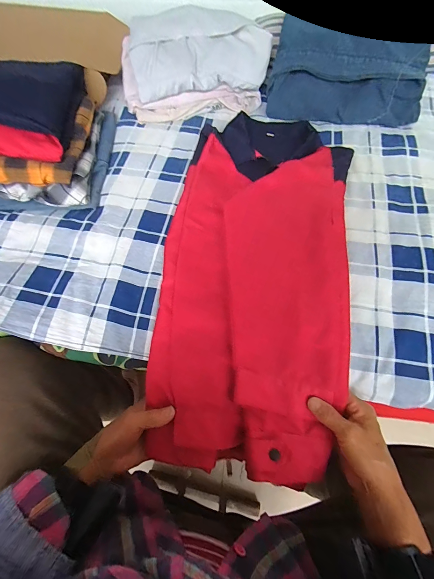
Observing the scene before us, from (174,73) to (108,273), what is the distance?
0.479 m

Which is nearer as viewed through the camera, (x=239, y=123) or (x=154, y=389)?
(x=154, y=389)

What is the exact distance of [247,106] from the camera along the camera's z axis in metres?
0.668

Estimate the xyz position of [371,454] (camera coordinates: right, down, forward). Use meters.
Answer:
(0.175, 0.189, 0.308)

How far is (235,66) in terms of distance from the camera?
1.981 ft

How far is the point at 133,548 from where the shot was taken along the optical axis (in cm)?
31.9

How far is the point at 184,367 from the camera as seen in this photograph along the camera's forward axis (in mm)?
387

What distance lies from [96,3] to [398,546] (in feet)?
4.047

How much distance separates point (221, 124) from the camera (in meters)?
0.650

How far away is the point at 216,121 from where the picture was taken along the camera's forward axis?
0.656 meters

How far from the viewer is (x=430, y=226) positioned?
1.631ft

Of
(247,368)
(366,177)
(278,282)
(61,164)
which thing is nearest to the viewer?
(247,368)

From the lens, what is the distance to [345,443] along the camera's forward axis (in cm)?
32.3

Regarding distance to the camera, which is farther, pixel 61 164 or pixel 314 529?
pixel 61 164

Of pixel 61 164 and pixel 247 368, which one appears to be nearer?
pixel 247 368

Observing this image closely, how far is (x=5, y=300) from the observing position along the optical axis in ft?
1.366

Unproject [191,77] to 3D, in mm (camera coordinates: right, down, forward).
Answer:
(-56, -458, 605)

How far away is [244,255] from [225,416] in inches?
9.47

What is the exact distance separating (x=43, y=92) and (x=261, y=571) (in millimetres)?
866

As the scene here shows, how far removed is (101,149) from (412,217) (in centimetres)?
63.2

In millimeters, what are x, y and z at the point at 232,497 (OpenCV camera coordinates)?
(40, 542, 694)

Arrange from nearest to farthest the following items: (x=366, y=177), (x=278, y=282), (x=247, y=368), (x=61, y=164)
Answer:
(x=247, y=368) → (x=278, y=282) → (x=61, y=164) → (x=366, y=177)
